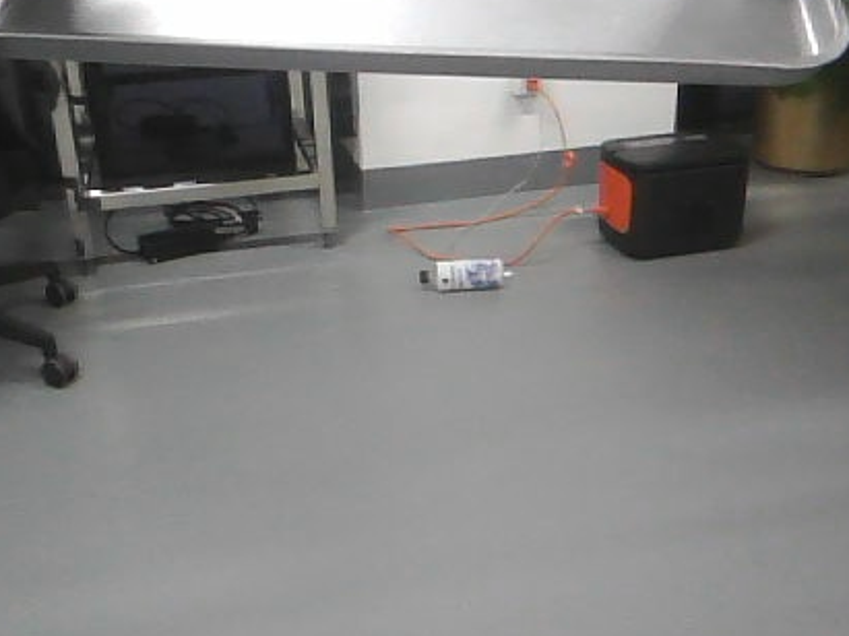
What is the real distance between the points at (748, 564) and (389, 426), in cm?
66.6
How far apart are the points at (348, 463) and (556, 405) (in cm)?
39.6
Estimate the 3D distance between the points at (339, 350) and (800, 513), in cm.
90.9
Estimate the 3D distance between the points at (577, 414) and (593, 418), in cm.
3.0
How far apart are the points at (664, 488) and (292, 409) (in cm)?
66.9
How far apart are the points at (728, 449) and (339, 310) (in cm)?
90.1
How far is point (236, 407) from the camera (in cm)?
184.0
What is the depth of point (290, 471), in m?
1.677
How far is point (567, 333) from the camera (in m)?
2.061
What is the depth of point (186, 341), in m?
2.074
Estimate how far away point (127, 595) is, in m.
1.416
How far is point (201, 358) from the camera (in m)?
2.007
